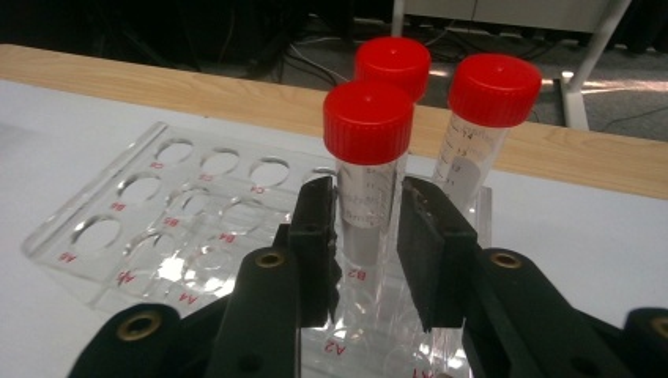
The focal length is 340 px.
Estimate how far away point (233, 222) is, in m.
0.129
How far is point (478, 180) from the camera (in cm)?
10.9
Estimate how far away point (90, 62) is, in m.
0.418
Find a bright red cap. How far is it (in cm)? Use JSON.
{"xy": [393, 59], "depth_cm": 9.2}
